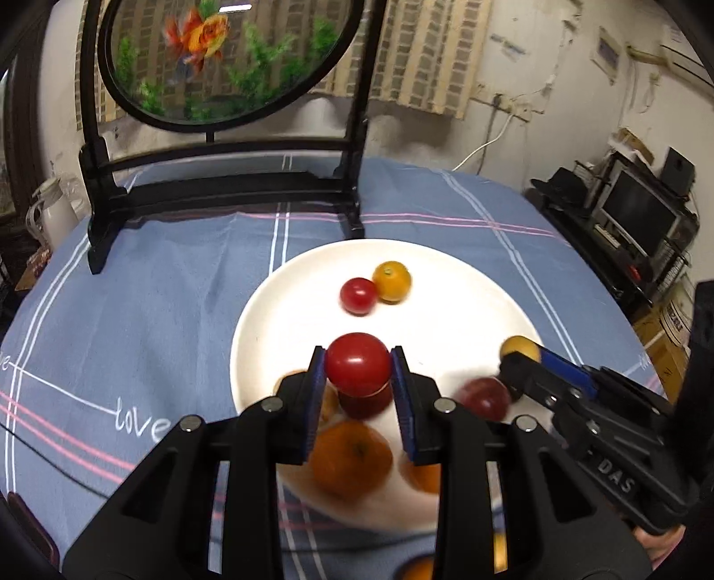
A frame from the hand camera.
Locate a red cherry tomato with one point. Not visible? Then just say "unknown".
(357, 362)
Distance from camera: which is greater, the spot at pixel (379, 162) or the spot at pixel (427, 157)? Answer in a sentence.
My answer is the spot at pixel (427, 157).
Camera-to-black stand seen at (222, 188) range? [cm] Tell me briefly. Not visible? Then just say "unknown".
Maybe 29.1 cm.
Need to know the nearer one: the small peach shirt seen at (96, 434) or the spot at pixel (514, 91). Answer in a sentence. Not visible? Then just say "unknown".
unknown
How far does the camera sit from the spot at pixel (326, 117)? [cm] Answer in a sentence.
The camera is 81.4 cm from the spot at pixel (326, 117).
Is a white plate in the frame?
yes
